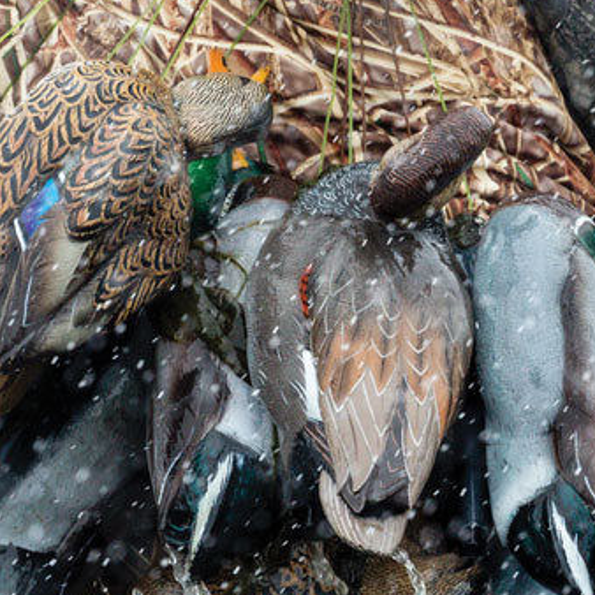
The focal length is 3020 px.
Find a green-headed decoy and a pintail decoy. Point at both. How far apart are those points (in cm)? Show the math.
Green-headed decoy: pixel (562, 402), depth ≈ 201.0 cm
Pintail decoy: pixel (367, 326), depth ≈ 199.5 cm
Gap in the image plane ≈ 14.0 cm
Depth gap = 201.0 − 199.5 = 1.5 cm
Total distance = √(gap in the image plane² + depth gap²) = √(14.0² + 1.5²) = 14.1 cm
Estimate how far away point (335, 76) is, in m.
2.21
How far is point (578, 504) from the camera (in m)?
1.98
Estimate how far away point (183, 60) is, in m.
2.21
